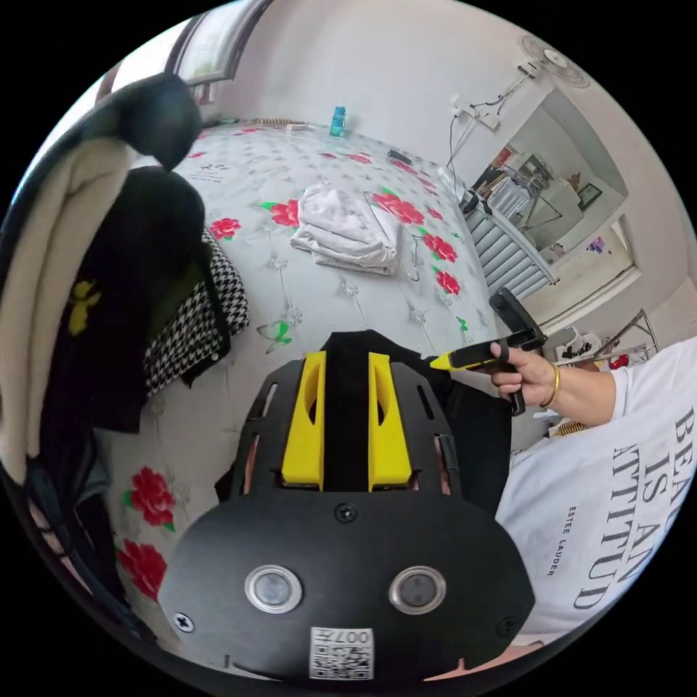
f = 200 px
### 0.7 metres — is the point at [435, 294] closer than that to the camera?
yes

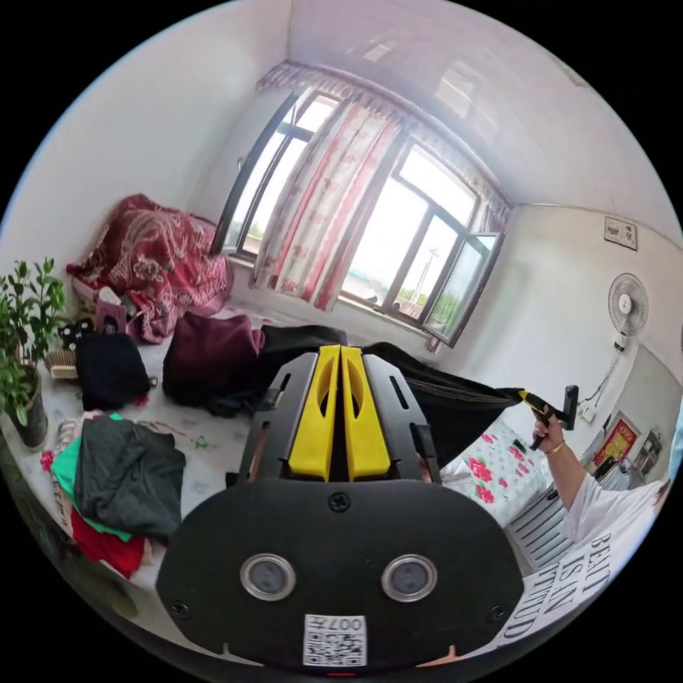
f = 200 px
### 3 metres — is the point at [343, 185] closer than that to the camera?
yes

